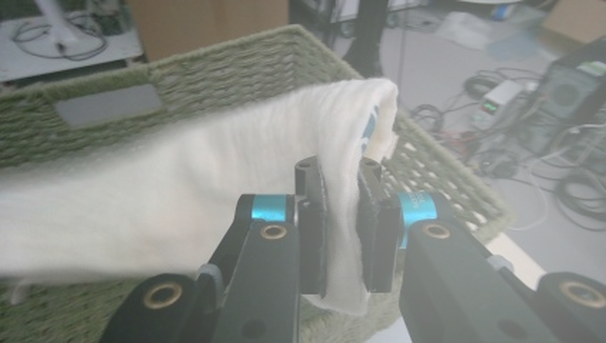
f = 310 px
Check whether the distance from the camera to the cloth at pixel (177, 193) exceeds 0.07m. Yes
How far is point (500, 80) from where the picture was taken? 1.7m
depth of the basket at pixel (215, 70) 0.3m
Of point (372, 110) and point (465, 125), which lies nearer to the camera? Point (372, 110)
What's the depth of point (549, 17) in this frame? 1.9m
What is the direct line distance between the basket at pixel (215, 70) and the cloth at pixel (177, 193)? 0.2m
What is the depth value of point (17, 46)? 1.6m
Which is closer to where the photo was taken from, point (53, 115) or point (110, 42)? Point (53, 115)
